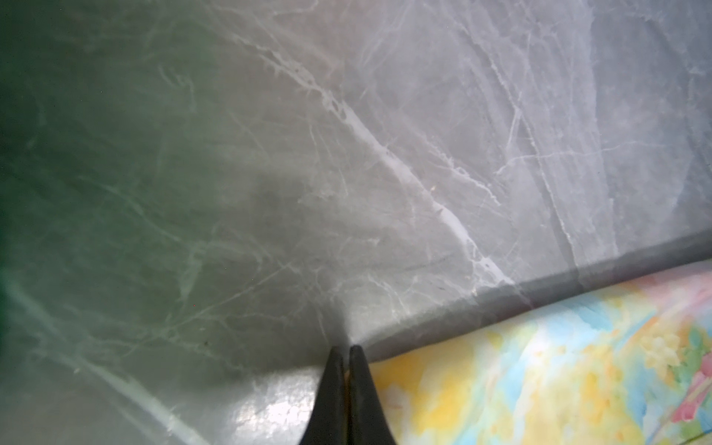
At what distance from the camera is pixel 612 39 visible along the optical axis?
12.6cm

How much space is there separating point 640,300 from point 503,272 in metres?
0.09

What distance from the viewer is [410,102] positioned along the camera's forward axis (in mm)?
102

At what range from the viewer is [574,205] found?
0.416 feet

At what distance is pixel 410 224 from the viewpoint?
106 mm

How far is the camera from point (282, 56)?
0.09 meters

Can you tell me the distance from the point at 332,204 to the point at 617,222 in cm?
15.7

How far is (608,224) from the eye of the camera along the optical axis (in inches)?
5.25

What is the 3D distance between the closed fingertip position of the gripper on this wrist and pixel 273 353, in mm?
28

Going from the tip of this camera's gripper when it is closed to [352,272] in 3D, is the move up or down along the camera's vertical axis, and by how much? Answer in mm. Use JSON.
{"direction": "up", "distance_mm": 30}

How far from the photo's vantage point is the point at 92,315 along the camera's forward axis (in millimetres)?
81

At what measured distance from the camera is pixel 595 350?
5.19 inches

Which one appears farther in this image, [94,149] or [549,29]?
[549,29]

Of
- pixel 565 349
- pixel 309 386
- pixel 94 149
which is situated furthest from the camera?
pixel 565 349

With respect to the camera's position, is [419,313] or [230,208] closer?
[230,208]

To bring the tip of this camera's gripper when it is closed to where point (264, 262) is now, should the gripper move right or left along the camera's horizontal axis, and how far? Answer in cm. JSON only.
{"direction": "left", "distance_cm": 3.0}

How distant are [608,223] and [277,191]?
171mm

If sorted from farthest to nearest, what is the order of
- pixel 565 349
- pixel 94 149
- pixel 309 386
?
pixel 565 349 > pixel 309 386 > pixel 94 149

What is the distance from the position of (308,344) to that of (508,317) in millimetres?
97

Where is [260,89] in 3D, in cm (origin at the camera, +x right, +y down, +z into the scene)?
(-3.1, -4.3, 8.9)

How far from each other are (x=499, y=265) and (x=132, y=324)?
5.87 inches

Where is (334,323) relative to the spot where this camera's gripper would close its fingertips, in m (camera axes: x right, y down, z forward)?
(-0.005, -0.011, 0.007)

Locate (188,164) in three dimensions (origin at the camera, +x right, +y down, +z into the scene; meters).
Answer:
(-0.054, -0.017, 0.085)

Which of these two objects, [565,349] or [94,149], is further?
[565,349]

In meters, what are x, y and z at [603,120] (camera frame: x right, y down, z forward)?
(0.132, -0.047, 0.128)

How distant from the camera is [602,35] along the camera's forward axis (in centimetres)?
12.4

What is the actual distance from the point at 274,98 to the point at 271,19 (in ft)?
0.08
